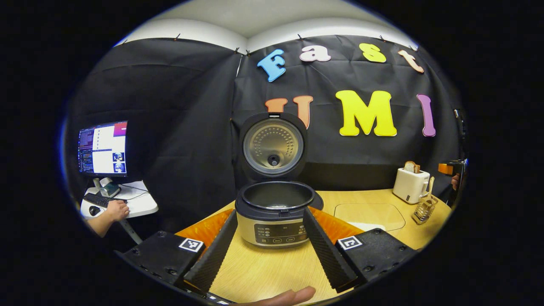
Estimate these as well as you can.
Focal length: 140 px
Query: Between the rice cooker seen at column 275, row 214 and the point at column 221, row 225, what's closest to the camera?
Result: The point at column 221, row 225 is nearer.
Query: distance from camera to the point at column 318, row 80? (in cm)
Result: It's 65.3 cm away.
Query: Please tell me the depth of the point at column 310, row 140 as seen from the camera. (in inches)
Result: Close to 27.6 in.
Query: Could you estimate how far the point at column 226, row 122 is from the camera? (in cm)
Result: 90.5 cm or so.
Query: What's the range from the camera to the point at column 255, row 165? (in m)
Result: 0.431 m or so.
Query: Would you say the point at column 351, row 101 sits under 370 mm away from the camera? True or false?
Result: False
